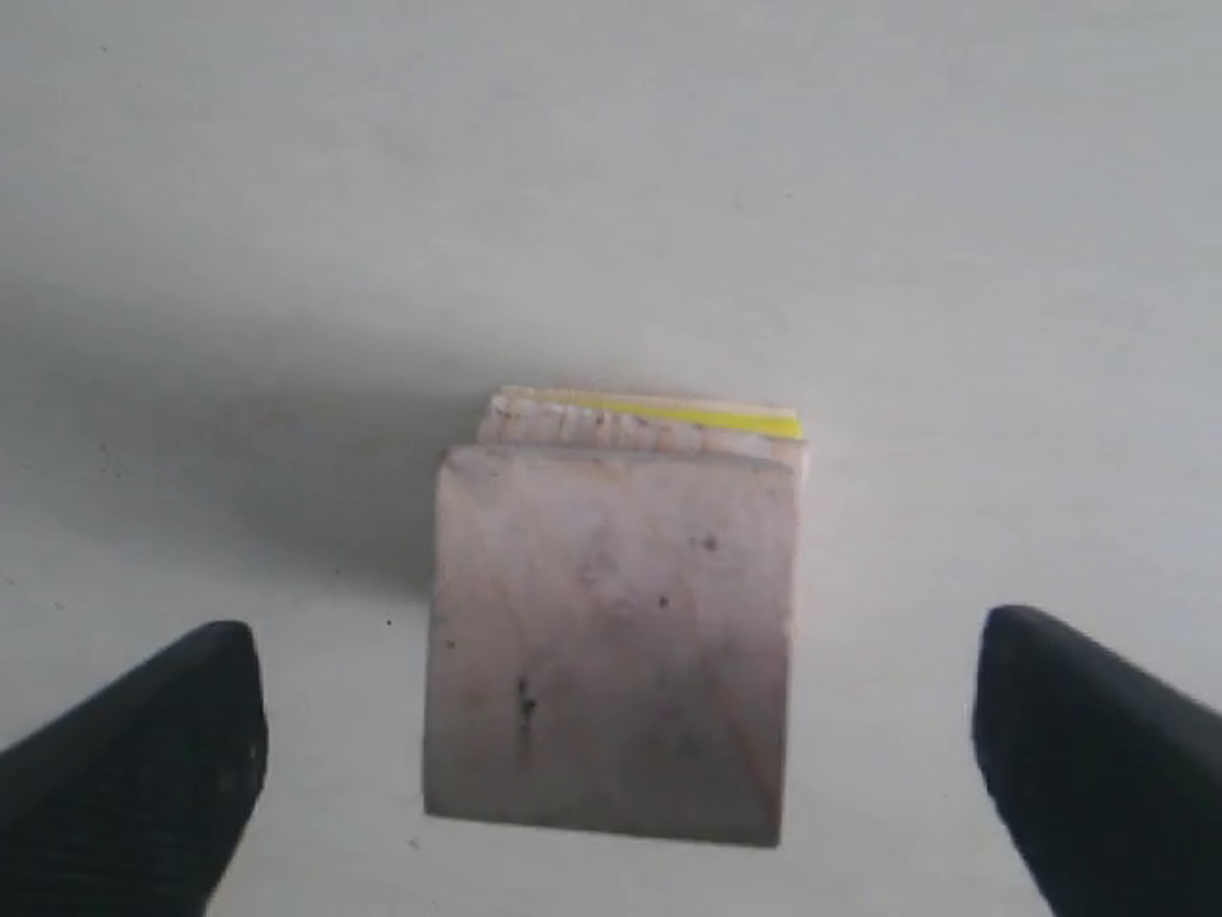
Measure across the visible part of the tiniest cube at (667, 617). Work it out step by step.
True size ≈ 4.0 cm
Edge pixels: (432, 602), (796, 626)
Apparent size = √((796 − 432)² + (626 − 602)²) = 365 px
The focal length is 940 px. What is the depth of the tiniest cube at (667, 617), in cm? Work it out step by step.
Depth = focal length × true size ÷ apparent size = 940 × 4.0 ÷ 365 = 10.3 cm
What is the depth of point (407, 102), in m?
0.341
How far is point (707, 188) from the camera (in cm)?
33.2
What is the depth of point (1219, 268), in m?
0.318
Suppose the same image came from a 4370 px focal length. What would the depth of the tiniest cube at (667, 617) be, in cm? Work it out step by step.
Depth = focal length × true size ÷ apparent size = 4370 × 4.0 ÷ 365 = 47.9 cm
